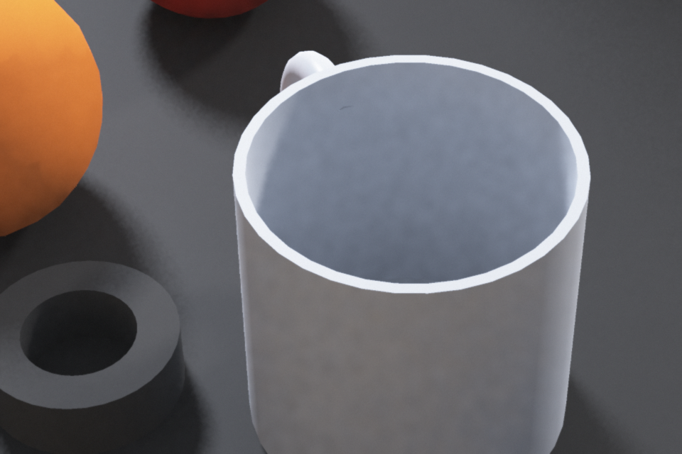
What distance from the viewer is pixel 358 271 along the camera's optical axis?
53.1 centimetres

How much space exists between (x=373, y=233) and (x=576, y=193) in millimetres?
93

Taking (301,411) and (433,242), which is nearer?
(301,411)

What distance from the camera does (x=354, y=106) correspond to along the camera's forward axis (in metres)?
0.488

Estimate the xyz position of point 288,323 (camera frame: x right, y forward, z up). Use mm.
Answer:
(-13, 444, -23)

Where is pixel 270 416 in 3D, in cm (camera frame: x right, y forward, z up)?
(-1.8, 47.9, -4.9)

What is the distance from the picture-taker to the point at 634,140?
1.918 feet

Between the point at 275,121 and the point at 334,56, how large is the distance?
151 millimetres

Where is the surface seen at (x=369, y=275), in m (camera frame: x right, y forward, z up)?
(0.008, 0.533, -0.014)

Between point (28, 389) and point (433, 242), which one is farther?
point (433, 242)

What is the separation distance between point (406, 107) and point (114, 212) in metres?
0.117

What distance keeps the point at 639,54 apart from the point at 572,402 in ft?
0.515

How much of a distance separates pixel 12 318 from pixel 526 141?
5.85 inches

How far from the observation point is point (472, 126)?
1.609 ft

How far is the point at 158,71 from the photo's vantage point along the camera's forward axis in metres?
0.613

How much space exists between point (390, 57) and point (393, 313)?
0.086 m

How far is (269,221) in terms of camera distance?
48.9 centimetres

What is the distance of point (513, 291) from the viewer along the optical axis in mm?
428

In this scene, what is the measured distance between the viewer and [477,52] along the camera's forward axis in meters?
0.618

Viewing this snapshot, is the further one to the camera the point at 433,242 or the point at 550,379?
the point at 433,242

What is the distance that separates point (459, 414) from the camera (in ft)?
1.480
